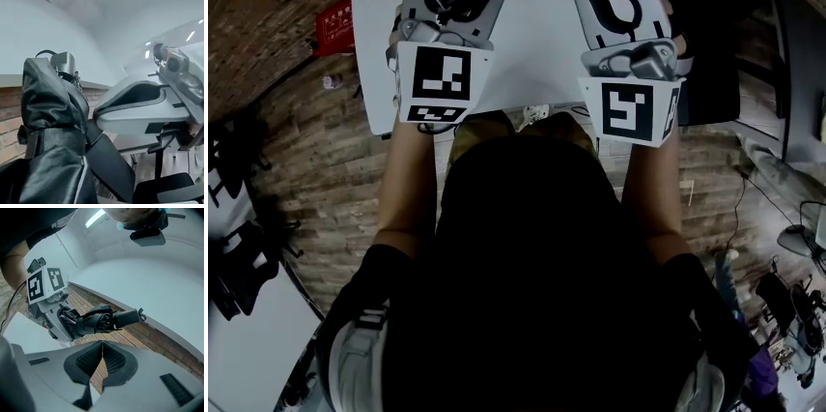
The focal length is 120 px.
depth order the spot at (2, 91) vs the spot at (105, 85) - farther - The spot at (105, 85)
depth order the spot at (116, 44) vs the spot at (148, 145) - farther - The spot at (116, 44)
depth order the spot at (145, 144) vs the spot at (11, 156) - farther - The spot at (145, 144)
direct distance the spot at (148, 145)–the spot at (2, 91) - 43.6 inches
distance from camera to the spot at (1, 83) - 14.0 inches
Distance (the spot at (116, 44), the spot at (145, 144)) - 89.7 inches
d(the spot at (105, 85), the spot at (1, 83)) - 50.4 inches
